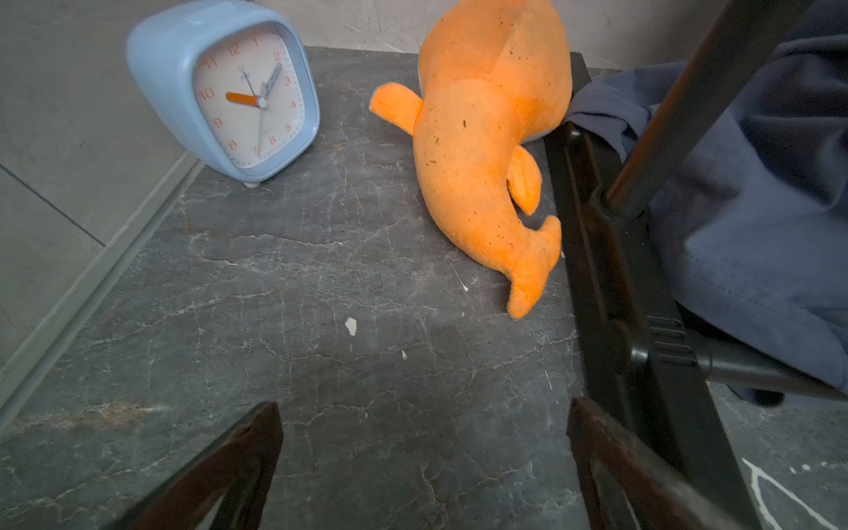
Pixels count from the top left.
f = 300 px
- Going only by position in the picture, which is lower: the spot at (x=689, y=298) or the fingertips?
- the fingertips
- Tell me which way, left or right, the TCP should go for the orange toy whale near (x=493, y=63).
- right
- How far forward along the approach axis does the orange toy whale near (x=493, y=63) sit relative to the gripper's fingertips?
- 15.0 centimeters
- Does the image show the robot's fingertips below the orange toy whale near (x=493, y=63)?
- yes
